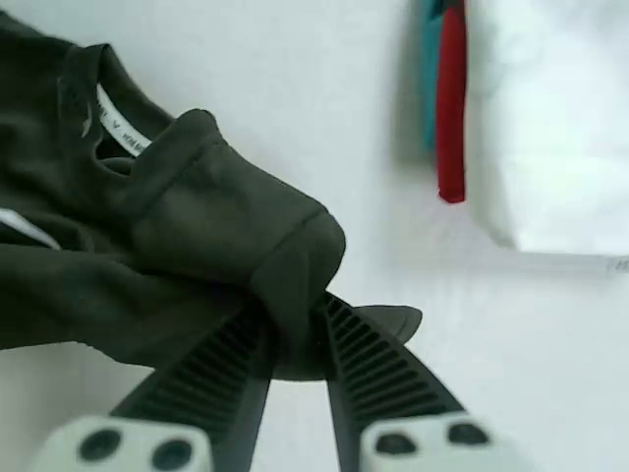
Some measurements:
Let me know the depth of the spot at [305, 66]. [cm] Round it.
Maybe 24 centimetres.
